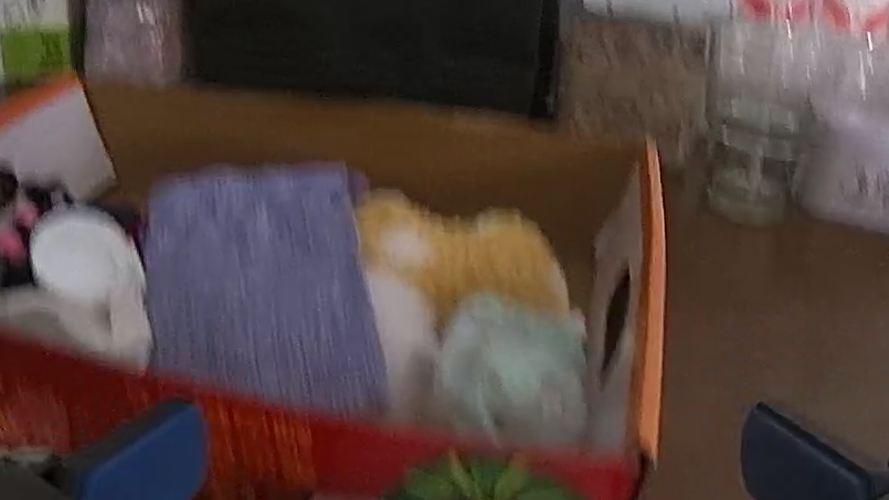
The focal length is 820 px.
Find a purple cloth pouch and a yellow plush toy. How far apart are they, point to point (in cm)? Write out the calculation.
Purple cloth pouch: pixel (251, 254), depth: about 31.3 cm
Yellow plush toy: pixel (503, 254), depth: about 33.0 cm
Gap in the image plane: about 9.9 cm
Depth gap = 33.0 - 31.3 = 1.7 cm
Total distance = sqrt(gap in the image plane^2 + depth gap^2) = sqrt(9.9^2 + 1.7^2) = 10.0 cm
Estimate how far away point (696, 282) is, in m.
0.429
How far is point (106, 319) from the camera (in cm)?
28.9
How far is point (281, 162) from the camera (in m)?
0.439
